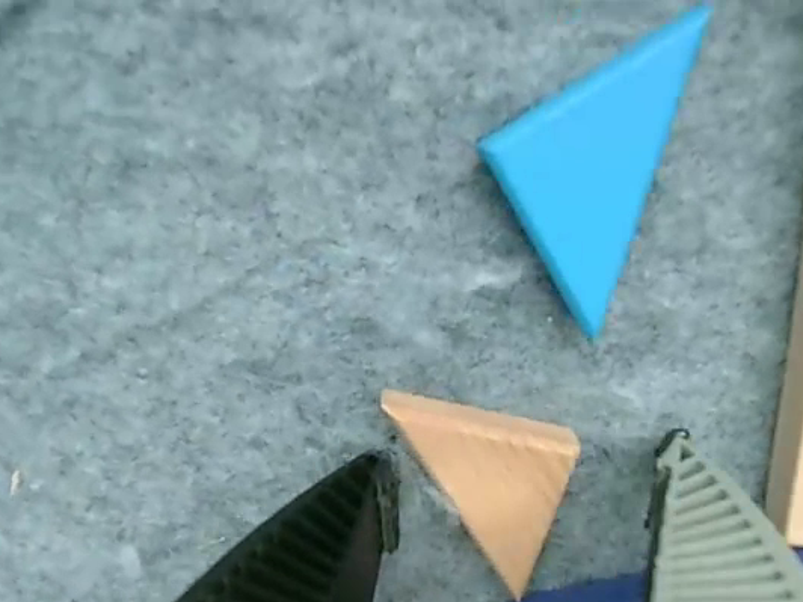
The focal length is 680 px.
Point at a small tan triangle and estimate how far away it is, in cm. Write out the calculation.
Pixel: (489, 473)
Opposite edges: (445, 500), (555, 424)
Size in pixels = √((555 − 445)² + (500 − 424)²) = 134 px
Real size ≈ 2.3 cm
Distance = focal length × real size ÷ size in pixels = 680 × 2.3 ÷ 134 = 11.7 cm
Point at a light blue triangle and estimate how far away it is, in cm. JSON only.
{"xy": [595, 168], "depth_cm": 9.5}
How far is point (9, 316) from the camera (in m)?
0.11
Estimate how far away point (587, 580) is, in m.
0.14
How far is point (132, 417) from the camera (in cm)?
12.1
